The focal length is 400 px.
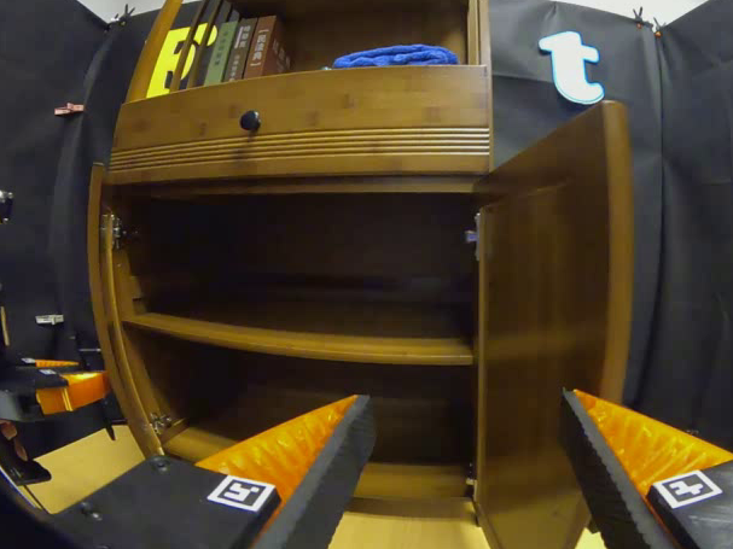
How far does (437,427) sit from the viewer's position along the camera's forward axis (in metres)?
0.743

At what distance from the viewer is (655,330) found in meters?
0.925

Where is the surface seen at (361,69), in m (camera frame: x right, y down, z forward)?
(-0.019, -0.274, 0.405)

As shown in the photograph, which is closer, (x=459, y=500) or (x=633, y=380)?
(x=459, y=500)

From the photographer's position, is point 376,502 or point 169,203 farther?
point 169,203

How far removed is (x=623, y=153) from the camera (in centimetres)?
11.9

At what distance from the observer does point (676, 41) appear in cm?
69.5

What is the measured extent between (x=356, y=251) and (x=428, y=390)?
0.393 m

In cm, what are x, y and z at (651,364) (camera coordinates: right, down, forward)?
(84.5, 35.9, 93.1)

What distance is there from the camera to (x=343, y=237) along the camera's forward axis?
2.713 ft

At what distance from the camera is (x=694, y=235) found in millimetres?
754

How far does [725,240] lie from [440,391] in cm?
82.6

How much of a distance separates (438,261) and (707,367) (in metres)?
0.792

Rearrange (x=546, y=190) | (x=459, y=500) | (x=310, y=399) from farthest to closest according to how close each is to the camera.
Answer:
(x=310, y=399)
(x=459, y=500)
(x=546, y=190)

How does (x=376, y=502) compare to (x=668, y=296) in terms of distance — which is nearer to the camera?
(x=376, y=502)

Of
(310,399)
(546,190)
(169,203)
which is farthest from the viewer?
(310,399)

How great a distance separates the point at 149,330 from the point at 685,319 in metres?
1.225

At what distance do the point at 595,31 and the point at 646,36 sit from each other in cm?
22.0

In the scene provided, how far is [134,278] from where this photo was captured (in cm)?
56.3

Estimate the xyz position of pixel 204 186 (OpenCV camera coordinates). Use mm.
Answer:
(-218, -120, 468)

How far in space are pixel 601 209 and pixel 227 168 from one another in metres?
0.430

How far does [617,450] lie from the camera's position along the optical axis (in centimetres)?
8.5

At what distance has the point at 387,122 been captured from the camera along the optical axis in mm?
404
